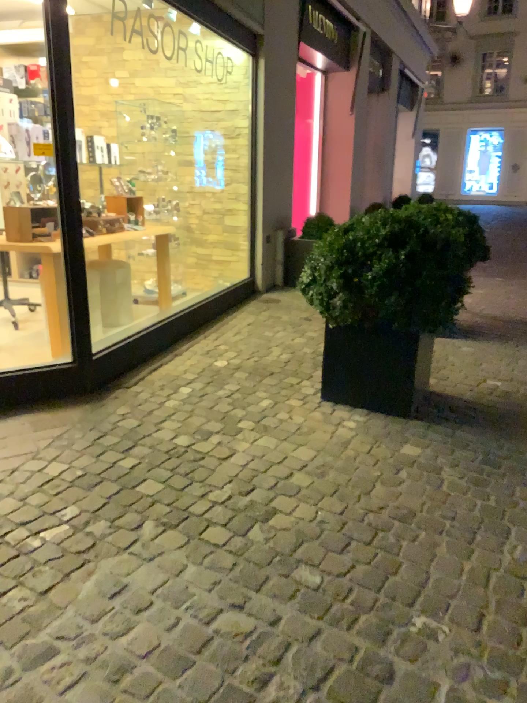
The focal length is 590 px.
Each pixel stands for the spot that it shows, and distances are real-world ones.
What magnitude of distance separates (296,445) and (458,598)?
1.06 metres

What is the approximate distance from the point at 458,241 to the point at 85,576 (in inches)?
88.9

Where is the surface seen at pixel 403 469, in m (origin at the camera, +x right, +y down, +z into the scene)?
(0.60, 0.54, 2.51)

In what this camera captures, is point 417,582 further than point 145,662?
Yes

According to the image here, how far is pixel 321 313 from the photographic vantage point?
304 centimetres

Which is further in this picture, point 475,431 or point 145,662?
point 475,431

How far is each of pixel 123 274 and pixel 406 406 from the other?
264cm

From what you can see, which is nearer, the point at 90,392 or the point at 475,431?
the point at 475,431

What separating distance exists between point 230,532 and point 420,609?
2.18 ft

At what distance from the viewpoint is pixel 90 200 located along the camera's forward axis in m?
4.74

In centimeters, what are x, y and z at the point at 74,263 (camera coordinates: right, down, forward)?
(-97, -41, 301)

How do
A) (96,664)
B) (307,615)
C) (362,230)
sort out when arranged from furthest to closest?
(362,230), (307,615), (96,664)

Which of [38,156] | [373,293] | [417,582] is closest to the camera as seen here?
[417,582]

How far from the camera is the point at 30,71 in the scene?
4.44 meters

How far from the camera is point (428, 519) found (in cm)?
217

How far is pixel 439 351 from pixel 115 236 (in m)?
2.49

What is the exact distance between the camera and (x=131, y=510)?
213 cm

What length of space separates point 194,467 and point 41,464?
25.3 inches

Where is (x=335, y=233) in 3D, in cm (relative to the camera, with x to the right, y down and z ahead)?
(38, -57, 305)

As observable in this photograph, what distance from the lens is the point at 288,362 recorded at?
383 centimetres

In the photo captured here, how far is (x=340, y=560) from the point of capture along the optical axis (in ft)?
6.29

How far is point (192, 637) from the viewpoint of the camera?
1580 millimetres

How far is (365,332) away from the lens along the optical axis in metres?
2.99
